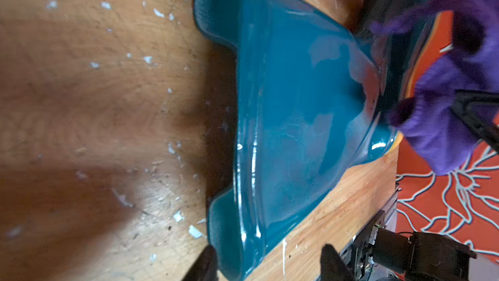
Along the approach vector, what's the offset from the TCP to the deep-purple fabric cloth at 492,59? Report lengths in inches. 3.7 in.
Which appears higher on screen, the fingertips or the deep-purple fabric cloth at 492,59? The deep-purple fabric cloth at 492,59.
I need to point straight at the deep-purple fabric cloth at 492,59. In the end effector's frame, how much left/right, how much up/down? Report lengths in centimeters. 15.4 cm right / 5.7 cm up.
